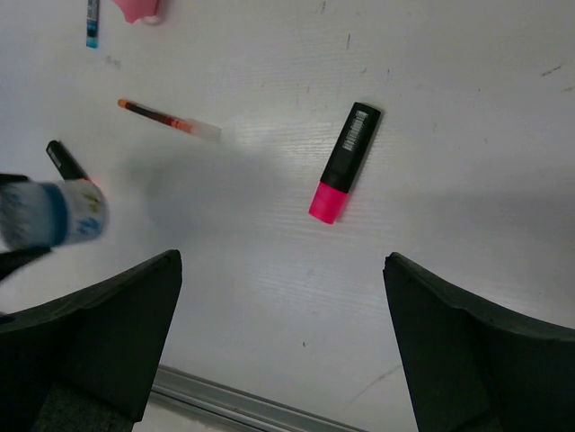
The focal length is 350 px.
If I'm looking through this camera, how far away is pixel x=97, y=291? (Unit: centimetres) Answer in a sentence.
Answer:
I'd estimate 9.7 cm.
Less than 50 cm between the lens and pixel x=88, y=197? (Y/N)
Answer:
Y
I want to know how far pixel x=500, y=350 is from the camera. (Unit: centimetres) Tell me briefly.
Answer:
Roughly 6.5 cm from the viewpoint.
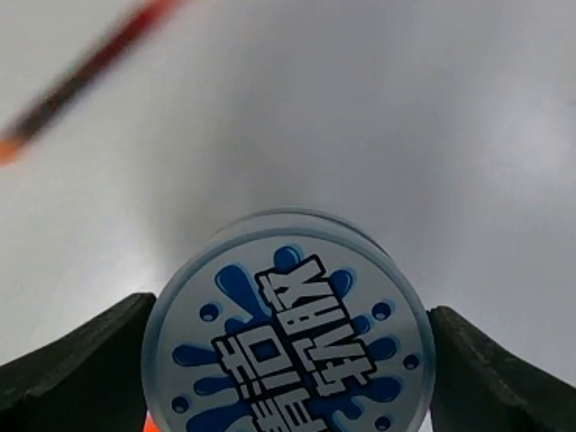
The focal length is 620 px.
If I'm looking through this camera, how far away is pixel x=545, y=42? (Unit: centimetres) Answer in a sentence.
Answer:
I'd estimate 26.9 cm.
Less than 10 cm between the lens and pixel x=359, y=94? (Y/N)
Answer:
N
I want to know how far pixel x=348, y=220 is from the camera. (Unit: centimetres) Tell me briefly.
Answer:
Roughly 26.8 cm from the viewpoint.
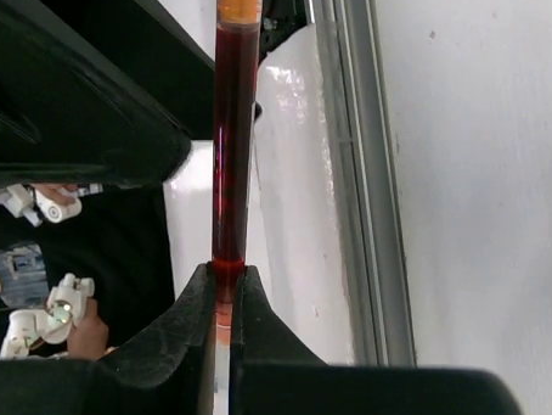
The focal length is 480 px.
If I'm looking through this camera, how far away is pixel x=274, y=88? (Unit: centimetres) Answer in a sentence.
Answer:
I'd estimate 44.5 cm.
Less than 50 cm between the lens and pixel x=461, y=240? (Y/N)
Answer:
Y
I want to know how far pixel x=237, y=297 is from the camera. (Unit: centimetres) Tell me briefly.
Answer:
Roughly 11.3 cm from the viewpoint.
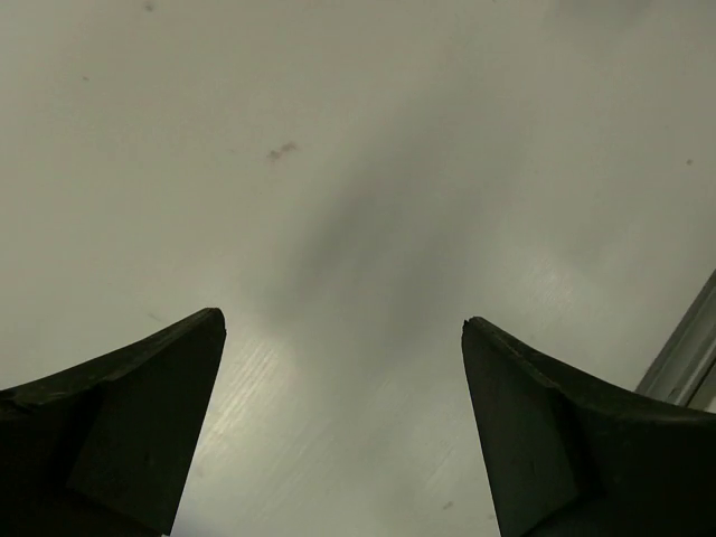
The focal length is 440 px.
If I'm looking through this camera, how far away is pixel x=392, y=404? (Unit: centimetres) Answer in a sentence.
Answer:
I'd estimate 38.0 cm.
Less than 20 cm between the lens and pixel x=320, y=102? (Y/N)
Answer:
N
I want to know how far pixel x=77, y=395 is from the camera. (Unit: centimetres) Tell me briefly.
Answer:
Roughly 7.6 cm from the viewpoint.
